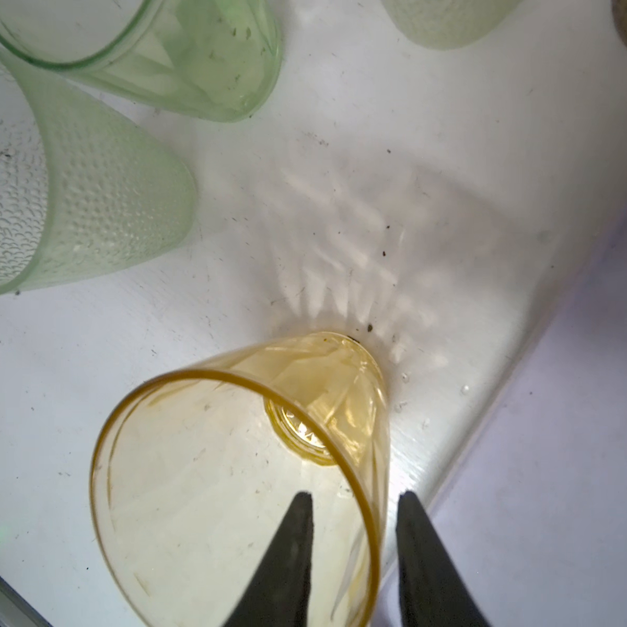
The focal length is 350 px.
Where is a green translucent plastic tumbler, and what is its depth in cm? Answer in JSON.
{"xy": [184, 55], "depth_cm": 10.8}
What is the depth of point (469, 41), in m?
0.138
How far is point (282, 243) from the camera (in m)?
0.171
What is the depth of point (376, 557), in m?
0.082
